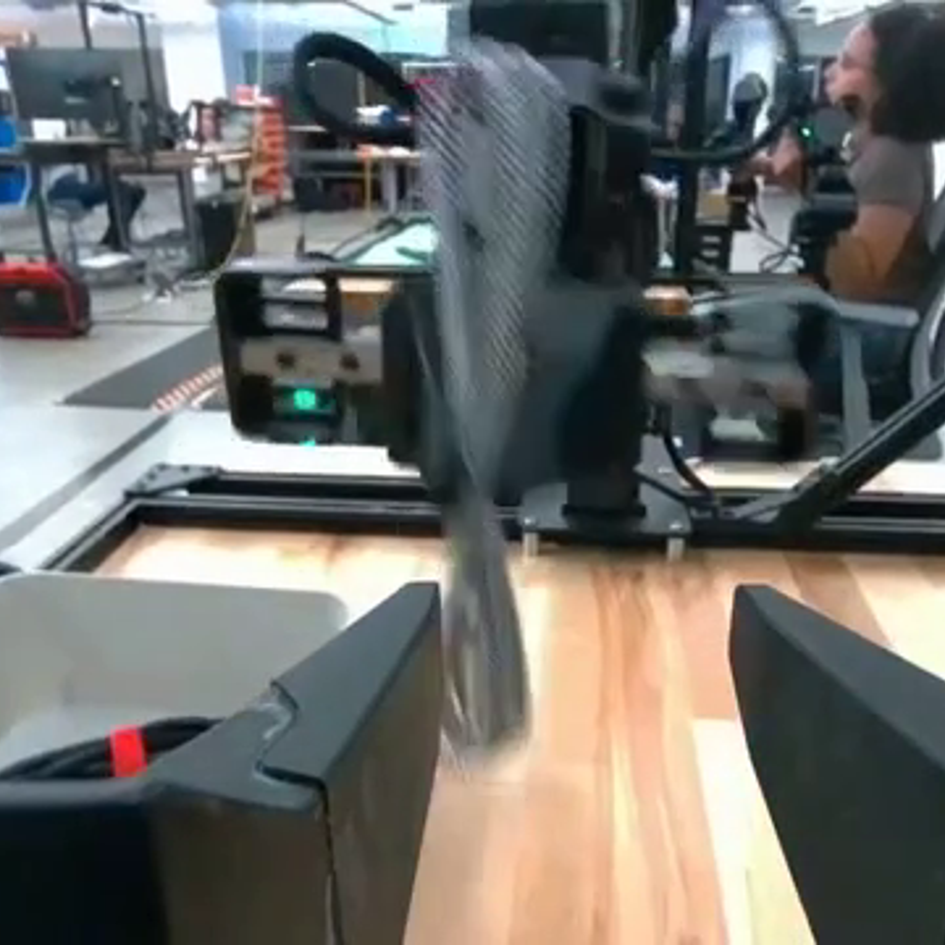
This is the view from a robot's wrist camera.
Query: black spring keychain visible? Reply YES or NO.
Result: NO.
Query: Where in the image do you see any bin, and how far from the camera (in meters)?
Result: <53, 668>, 0.44m
